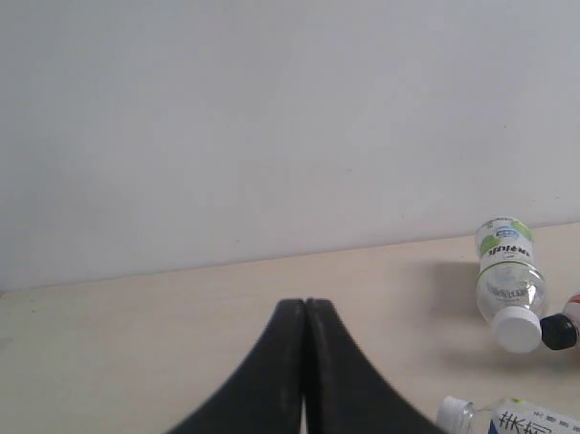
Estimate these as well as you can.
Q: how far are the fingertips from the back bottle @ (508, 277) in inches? Right now, the back bottle @ (508, 277) is 15.5 inches from the gripper tips.
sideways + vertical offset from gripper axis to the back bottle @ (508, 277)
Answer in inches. To line the gripper up with the back bottle @ (508, 277) in its own frame, it should move 7.7 inches right and 6.0 inches down.
